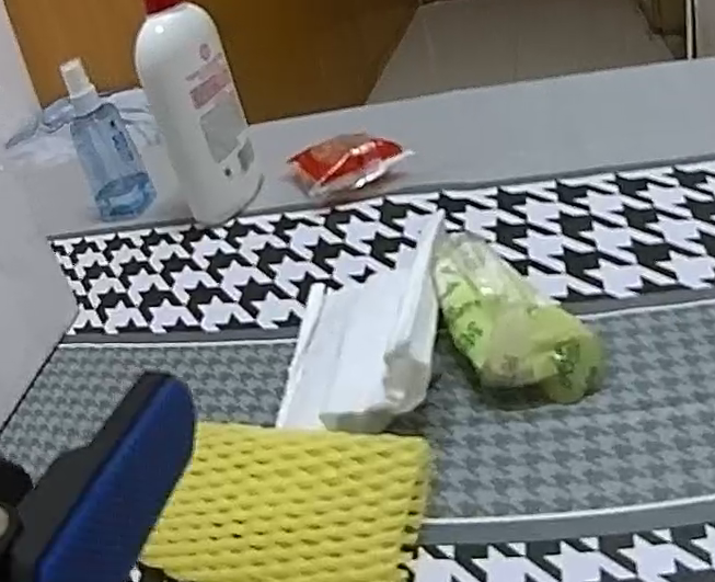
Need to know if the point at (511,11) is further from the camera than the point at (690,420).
yes

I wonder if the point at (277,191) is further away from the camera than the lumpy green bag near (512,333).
yes

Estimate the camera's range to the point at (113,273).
~44.8 centimeters

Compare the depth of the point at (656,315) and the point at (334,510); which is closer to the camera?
the point at (334,510)

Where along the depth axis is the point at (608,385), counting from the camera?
~25.8 centimeters

